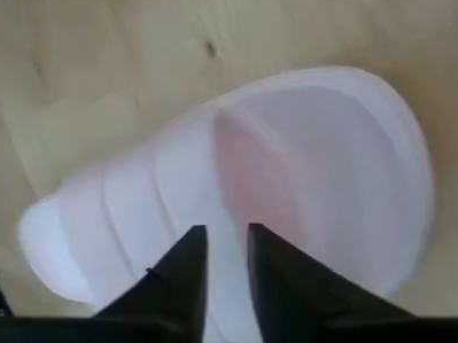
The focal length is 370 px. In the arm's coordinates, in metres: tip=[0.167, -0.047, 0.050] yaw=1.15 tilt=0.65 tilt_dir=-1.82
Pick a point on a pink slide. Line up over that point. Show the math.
Pink slide: at (303, 186)
Where the gripper would land: (286, 185)
Gap right in the picture ≈ 0.006 m
Gap up in the picture ≈ 0.002 m
Picture right, in the arm's axes = (cos(yaw), sin(yaw)) = (cos(1.15), sin(1.15)) = (0.408, 0.913)
Picture up, in the arm's axes = (-sin(yaw), cos(yaw)) = (-0.913, 0.408)
Move = gap right · picture right + gap up · picture up = 0.006 · (0.408, 0.913) + 0.002 · (-0.913, 0.408) = (0.001, 0.006) m
Target = tip + move = (0.167, -0.047) + (0.001, 0.006) = (0.168, -0.041) m
Length of the move = √(0.001² + 0.006²) = 0.006 m
Lined up already (within 0.02 m)? 0.006 < 0.02, so yes
